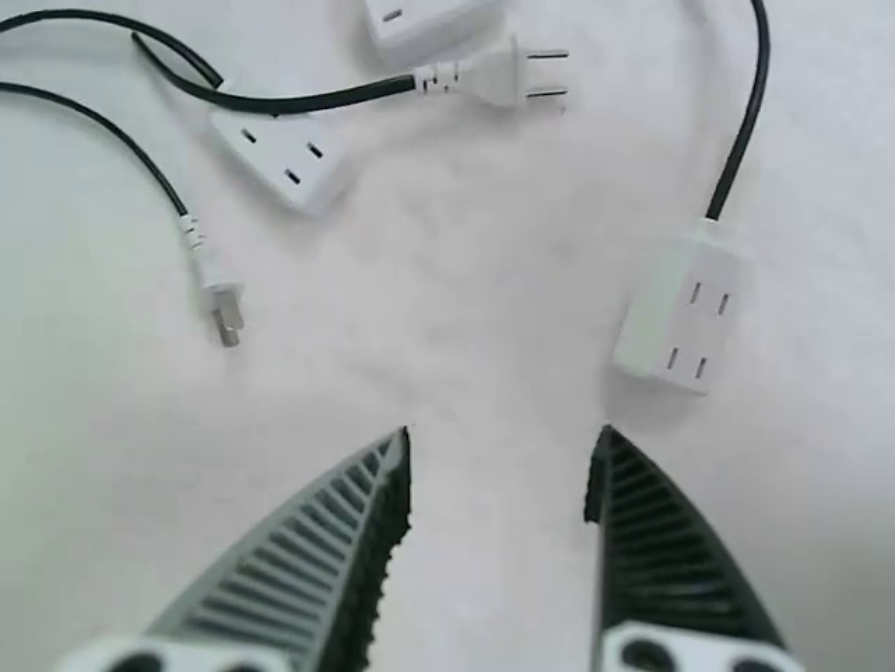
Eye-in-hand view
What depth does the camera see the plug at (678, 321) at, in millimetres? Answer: Approx. 223 mm
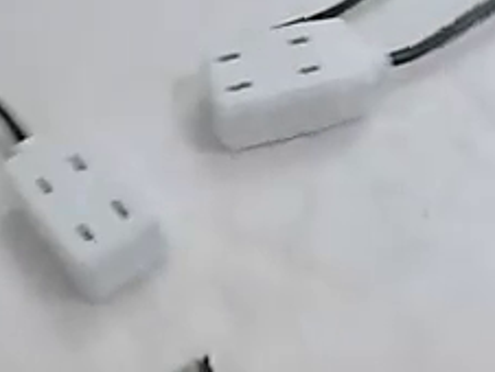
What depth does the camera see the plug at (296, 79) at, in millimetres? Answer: Approx. 295 mm
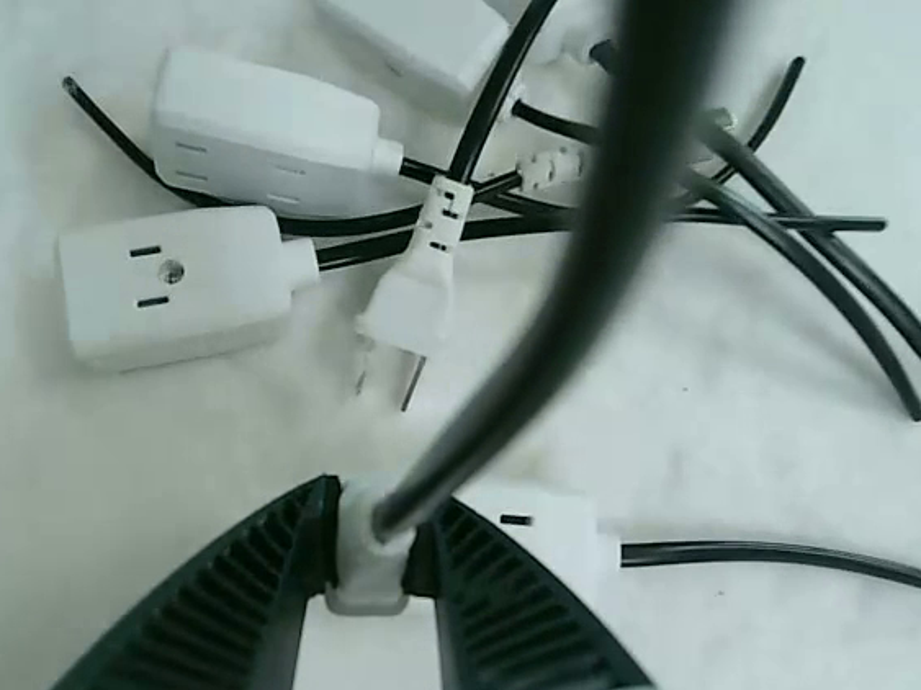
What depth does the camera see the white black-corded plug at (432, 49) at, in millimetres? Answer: Approx. 164 mm
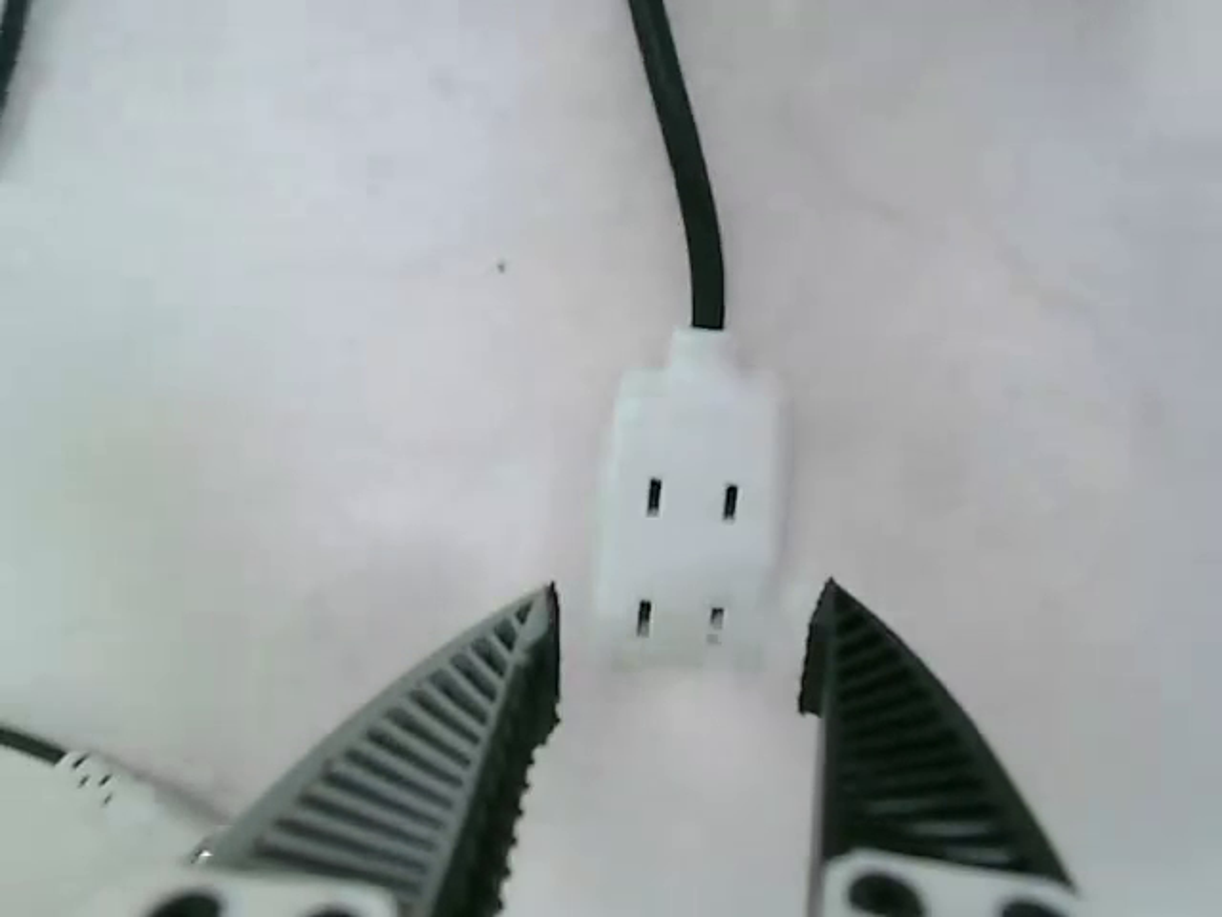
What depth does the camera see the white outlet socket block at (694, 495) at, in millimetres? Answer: Approx. 157 mm
